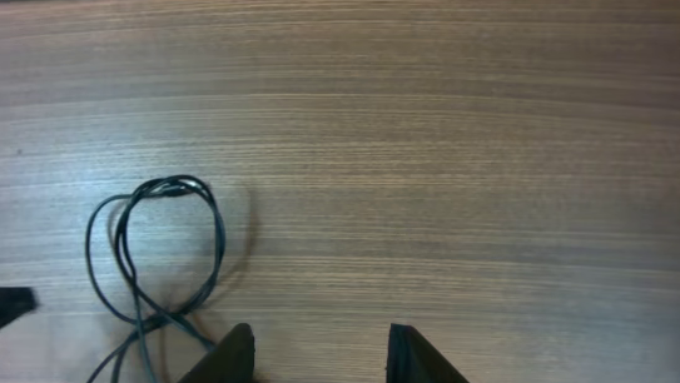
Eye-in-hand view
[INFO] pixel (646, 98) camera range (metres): 0.324
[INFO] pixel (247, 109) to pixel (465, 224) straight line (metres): 0.199
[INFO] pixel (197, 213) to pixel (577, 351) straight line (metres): 0.309
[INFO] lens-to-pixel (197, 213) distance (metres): 0.328
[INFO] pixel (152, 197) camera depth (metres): 0.332
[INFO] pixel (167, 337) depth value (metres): 0.316
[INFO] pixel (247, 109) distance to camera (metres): 0.338
